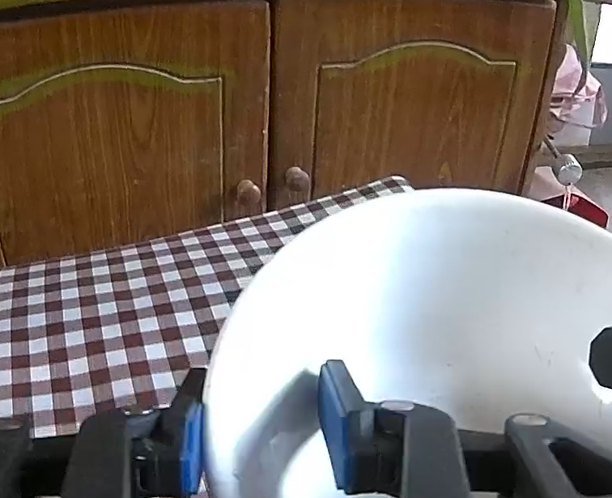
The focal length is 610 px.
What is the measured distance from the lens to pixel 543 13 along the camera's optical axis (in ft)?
2.19

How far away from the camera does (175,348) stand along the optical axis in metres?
0.46

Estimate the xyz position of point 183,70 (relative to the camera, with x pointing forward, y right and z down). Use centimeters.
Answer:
(58.6, -12.4, -18.2)

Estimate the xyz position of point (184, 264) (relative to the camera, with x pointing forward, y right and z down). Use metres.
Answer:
(0.547, -0.112, 0.014)

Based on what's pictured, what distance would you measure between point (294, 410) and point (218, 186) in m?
0.55

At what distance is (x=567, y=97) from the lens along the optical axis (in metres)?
0.93

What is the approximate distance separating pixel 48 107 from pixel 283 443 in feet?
1.74

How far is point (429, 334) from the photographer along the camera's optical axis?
0.18m

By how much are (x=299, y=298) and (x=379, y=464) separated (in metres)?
0.06

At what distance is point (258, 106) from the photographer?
0.63m

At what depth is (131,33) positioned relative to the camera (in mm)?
547

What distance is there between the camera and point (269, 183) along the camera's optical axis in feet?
2.28

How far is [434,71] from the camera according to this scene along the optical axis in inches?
26.53

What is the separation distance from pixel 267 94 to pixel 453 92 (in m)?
0.23

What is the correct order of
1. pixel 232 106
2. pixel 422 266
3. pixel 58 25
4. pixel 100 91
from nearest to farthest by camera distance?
pixel 422 266 < pixel 58 25 < pixel 100 91 < pixel 232 106

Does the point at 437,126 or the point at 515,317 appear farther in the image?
the point at 437,126

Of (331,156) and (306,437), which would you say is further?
(331,156)

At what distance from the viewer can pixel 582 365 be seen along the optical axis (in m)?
0.17

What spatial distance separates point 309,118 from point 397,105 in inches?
4.31

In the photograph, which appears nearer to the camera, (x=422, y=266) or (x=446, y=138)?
(x=422, y=266)

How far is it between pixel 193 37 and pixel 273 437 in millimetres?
514

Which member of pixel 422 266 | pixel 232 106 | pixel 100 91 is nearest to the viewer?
pixel 422 266

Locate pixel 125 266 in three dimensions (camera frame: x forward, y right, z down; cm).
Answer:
(53.7, -16.7, 1.7)
